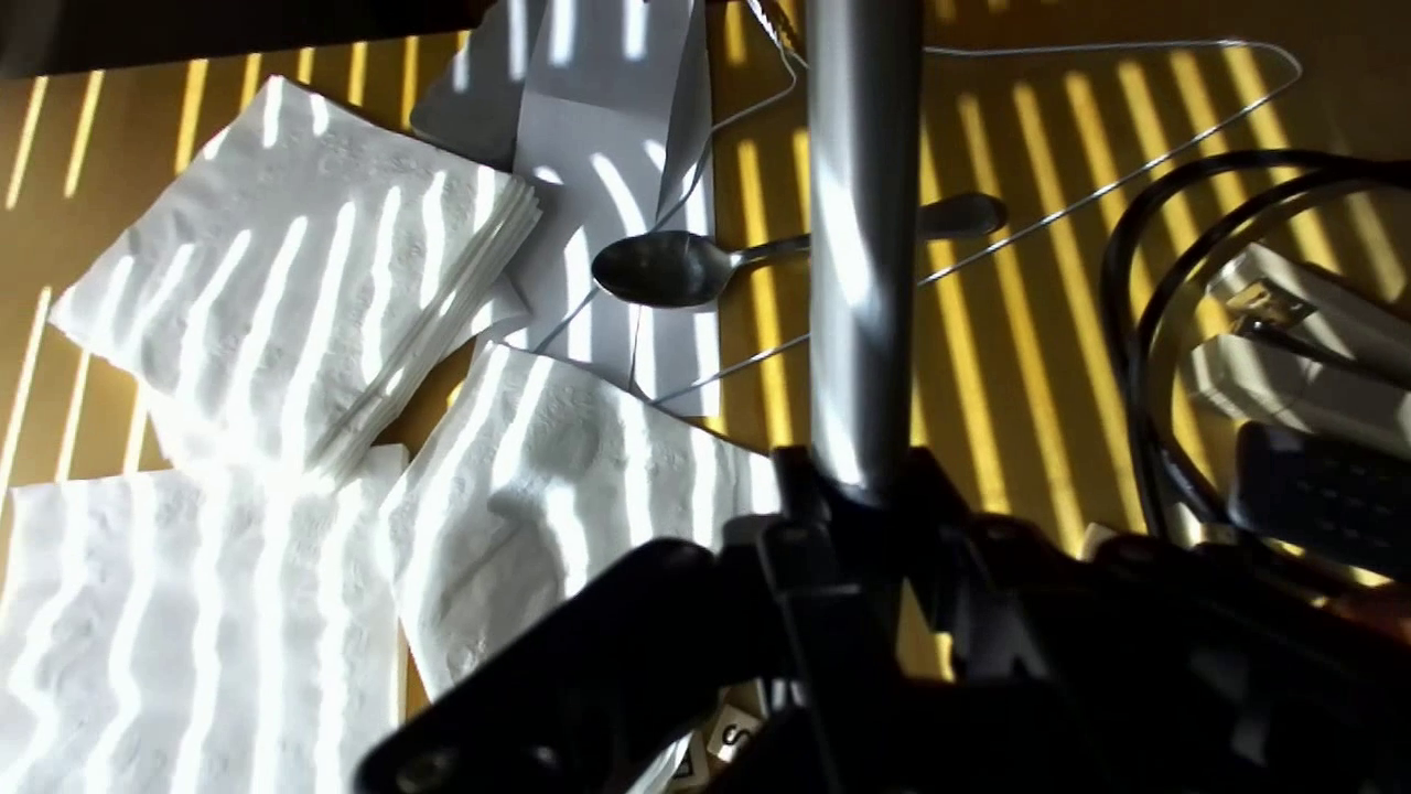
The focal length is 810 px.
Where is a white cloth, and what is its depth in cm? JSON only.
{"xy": [281, 299], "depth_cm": 37.1}
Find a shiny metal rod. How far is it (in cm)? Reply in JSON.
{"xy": [864, 31], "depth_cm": 11.7}
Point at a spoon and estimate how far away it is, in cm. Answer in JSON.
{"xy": [664, 268], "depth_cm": 37.2}
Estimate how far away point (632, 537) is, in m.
0.336
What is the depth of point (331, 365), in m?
0.357
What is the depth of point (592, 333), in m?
0.375
